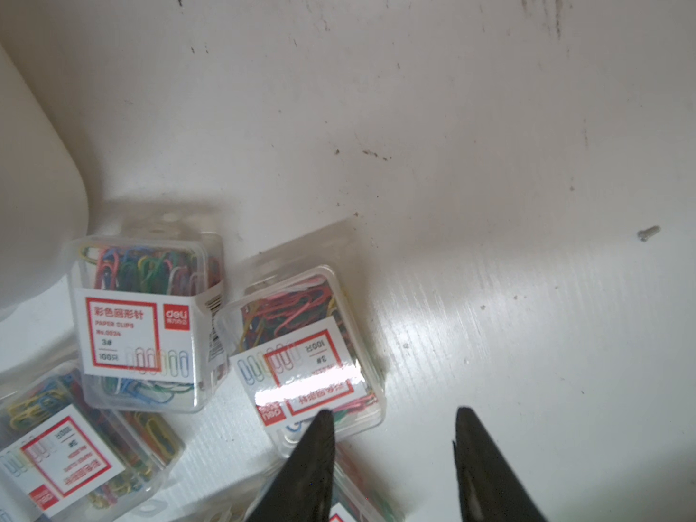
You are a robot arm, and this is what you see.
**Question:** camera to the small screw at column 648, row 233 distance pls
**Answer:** 12.6cm, roughly.

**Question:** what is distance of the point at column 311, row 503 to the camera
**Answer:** Maybe 7.9cm.

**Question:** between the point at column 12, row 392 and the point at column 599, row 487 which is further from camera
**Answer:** The point at column 12, row 392 is deeper.

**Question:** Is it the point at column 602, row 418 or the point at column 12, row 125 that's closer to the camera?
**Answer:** Looks like the point at column 12, row 125.

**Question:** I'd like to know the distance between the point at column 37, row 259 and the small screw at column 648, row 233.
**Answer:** Close to 24.6cm.

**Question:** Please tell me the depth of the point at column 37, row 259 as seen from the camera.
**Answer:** It's 13.2cm away.

